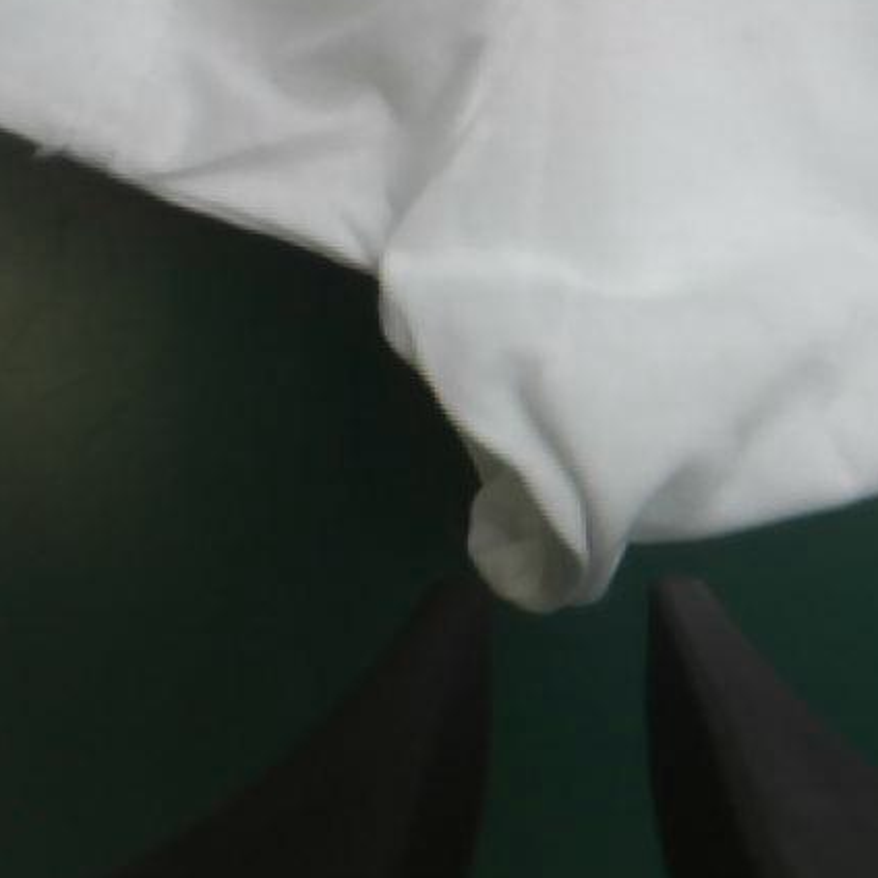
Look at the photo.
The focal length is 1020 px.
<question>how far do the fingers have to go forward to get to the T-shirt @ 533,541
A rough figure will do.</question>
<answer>2 in.</answer>
